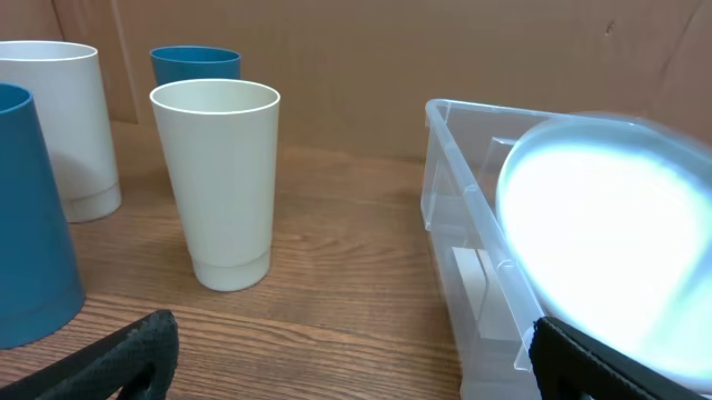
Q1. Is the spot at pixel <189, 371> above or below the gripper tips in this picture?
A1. below

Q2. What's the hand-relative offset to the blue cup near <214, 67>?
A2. left: 141 mm, up: 35 mm, forward: 303 mm

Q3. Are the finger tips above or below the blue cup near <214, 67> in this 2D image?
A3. below

